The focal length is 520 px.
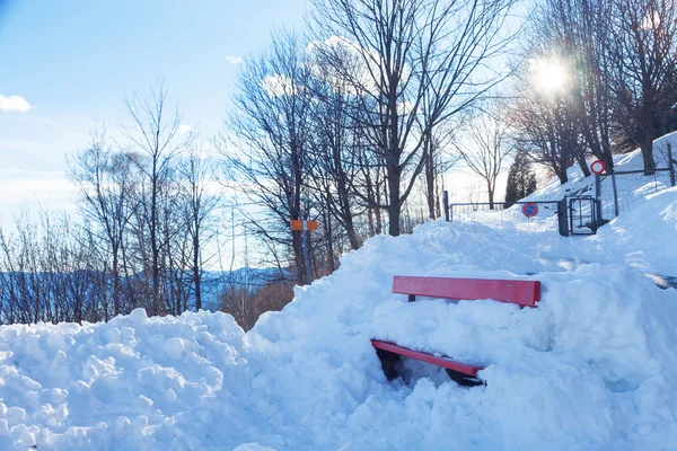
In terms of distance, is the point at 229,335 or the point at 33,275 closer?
the point at 229,335

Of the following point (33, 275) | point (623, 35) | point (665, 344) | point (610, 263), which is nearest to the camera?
point (665, 344)

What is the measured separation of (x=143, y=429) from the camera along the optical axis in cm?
421

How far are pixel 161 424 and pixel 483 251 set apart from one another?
26.6ft

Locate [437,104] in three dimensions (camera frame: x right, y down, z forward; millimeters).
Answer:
(2481, -3048, 13070)

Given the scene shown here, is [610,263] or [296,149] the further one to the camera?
[296,149]

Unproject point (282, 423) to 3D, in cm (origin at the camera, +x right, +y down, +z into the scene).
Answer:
(-53, 189, 496)

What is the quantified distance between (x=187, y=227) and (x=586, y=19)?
73.3 feet

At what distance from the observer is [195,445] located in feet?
13.9

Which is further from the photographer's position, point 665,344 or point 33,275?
point 33,275

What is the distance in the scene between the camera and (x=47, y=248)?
18.7 m

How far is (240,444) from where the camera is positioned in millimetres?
4375

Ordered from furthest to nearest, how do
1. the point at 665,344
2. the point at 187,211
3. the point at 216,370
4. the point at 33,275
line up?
the point at 187,211 > the point at 33,275 > the point at 216,370 > the point at 665,344

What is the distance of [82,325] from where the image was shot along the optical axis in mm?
5793

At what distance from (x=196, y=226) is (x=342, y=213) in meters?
10.7

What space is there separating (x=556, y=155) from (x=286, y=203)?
18403 millimetres

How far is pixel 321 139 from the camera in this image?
61.1 feet

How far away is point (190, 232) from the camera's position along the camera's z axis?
29.5 m

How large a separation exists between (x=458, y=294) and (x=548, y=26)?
23.5 metres

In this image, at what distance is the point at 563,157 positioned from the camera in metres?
31.0

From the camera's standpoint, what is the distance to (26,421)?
4.01m

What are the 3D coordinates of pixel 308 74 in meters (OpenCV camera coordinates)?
(-1.03, -5.17, 17.86)

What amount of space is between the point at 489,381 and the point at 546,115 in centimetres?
2863
